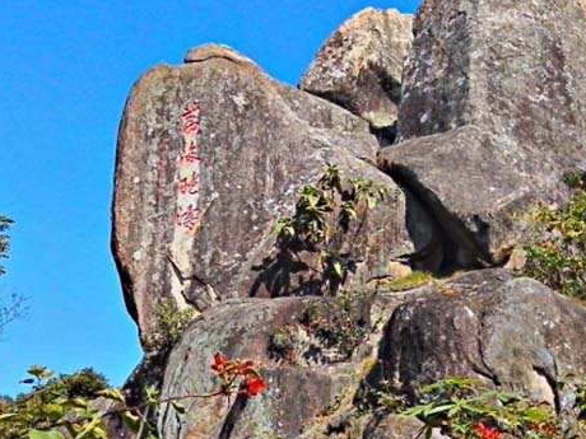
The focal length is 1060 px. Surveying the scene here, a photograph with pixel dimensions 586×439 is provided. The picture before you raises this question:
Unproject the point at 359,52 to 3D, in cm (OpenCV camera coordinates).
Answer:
(119, -298, 1888)

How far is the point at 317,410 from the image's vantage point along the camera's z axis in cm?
1015

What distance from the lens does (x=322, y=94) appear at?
1832 cm

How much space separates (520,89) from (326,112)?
3240 mm

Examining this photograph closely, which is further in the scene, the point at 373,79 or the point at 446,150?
the point at 373,79

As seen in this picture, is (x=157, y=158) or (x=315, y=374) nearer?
(x=315, y=374)

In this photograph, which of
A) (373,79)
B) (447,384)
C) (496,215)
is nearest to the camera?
(447,384)

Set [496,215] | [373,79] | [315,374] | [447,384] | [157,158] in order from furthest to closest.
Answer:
[373,79] → [157,158] → [496,215] → [315,374] → [447,384]

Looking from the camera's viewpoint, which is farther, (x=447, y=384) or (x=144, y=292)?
(x=144, y=292)

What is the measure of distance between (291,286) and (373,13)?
760 cm

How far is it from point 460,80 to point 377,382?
263 inches

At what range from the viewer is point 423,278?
13.5 m

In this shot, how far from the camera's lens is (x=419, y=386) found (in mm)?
9164

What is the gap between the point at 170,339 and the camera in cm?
1339

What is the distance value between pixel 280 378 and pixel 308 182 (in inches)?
197

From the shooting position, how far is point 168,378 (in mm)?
11738

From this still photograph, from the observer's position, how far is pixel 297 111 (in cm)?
1630

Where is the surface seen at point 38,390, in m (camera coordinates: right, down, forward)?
(-0.97, 0.65, 4.10)

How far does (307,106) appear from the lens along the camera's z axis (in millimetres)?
16579

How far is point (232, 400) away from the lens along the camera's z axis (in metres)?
10.9

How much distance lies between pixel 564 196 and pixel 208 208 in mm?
4829

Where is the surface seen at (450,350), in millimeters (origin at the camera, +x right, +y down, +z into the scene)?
(1346, 1122, 9113)

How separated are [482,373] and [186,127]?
7.60 metres
